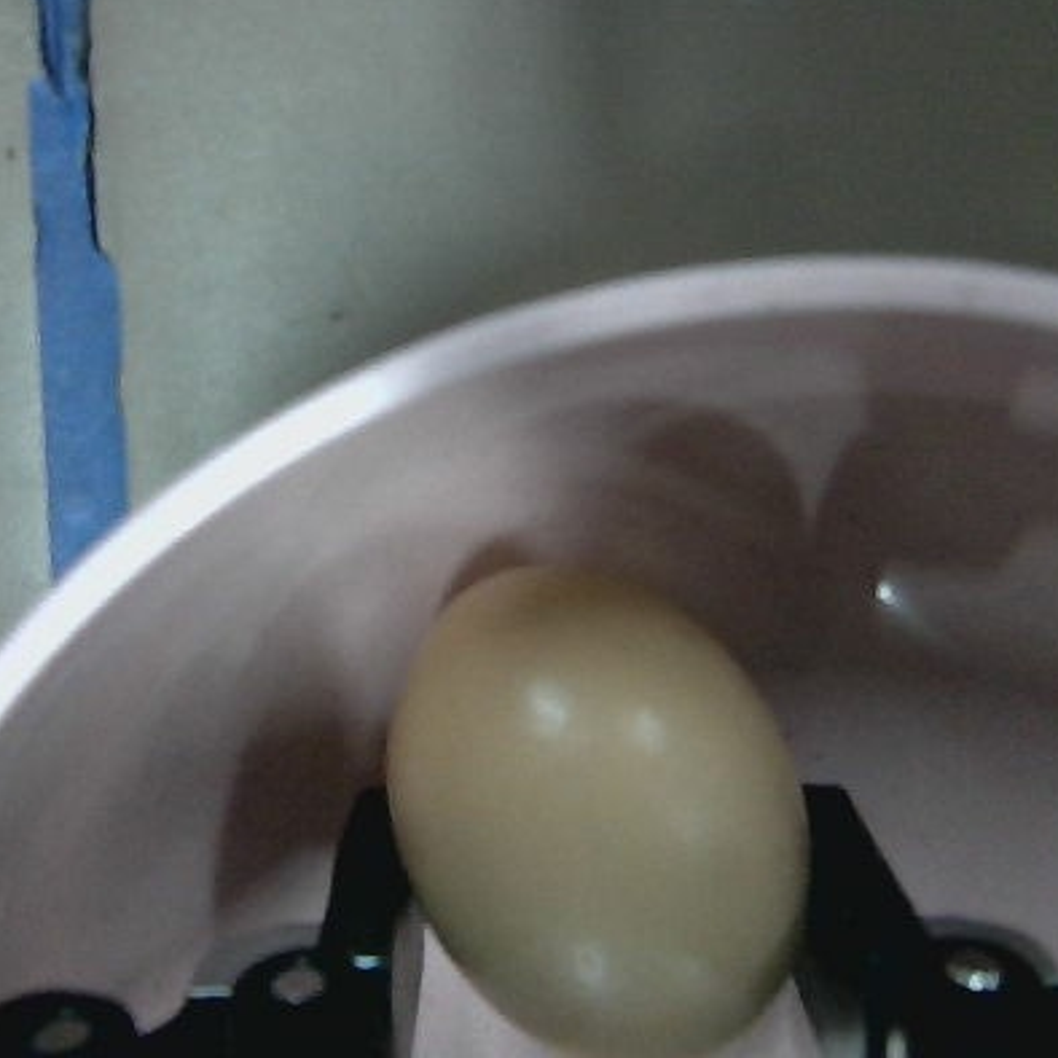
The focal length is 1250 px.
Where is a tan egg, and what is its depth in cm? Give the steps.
Position in the image: (592, 782)
Opposite edges: (393, 812), (804, 812)
Apparent size = 804 − 393 = 411 px
Actual size ≈ 4.2 cm
Distance from the camera = focal length × actual size / apparent size = 1250 × 4.2 / 411 = 12.8 cm
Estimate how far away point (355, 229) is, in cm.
15.0
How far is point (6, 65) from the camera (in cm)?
14.6
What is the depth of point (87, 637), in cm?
11.6
